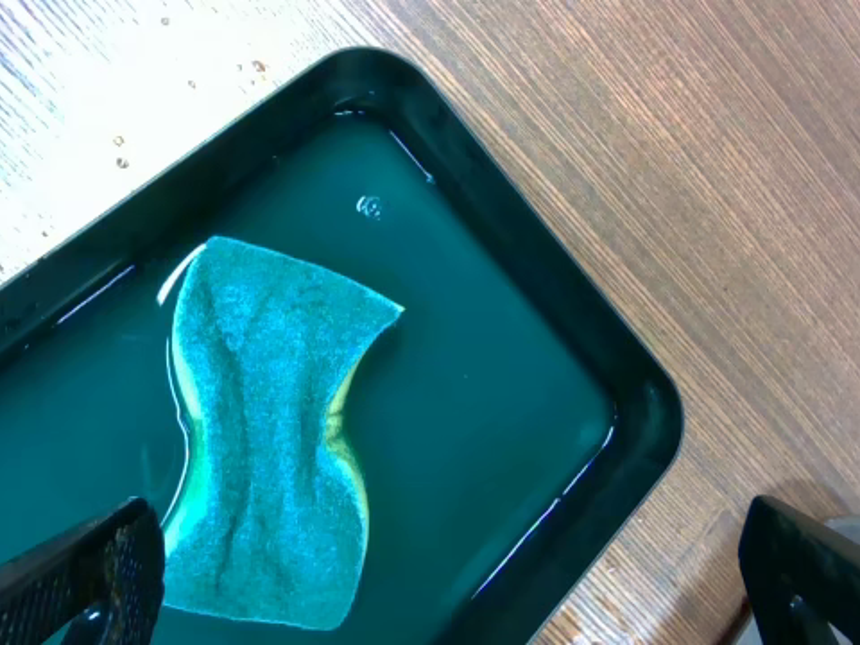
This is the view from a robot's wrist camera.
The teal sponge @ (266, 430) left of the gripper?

Yes

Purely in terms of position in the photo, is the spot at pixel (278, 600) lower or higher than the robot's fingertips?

Lower

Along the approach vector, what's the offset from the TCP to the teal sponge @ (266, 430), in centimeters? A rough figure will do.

7cm

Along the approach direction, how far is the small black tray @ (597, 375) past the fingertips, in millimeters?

138mm

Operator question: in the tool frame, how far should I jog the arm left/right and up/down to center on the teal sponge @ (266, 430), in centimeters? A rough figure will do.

Left by 6cm / down by 3cm

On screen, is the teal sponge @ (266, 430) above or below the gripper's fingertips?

Above

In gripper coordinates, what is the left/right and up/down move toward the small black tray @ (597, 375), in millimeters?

Right by 61mm / down by 54mm

